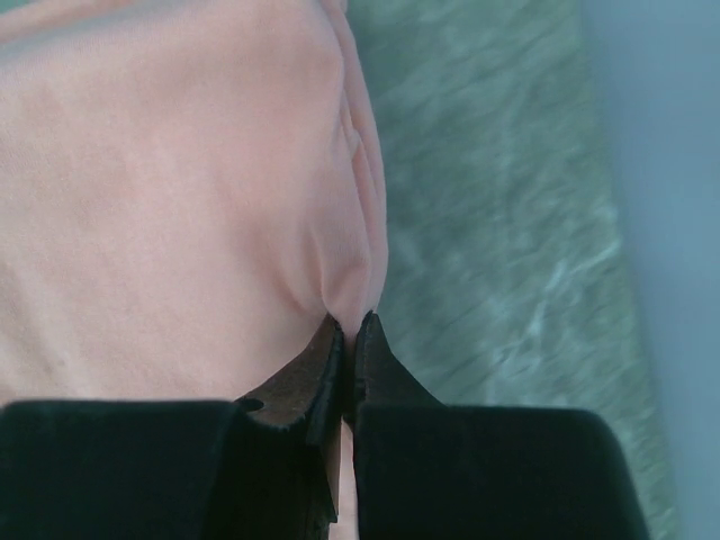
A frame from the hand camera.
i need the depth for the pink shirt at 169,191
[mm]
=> Around 148 millimetres.
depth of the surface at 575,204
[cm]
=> I'd estimate 21.5 centimetres.
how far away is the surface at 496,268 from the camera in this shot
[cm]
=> Roughly 20.7 centimetres from the viewpoint.
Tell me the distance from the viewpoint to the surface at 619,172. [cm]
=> It's about 22.2 centimetres away.
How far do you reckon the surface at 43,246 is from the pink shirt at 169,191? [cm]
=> Estimated: 4.6 centimetres.
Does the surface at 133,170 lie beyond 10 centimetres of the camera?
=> yes
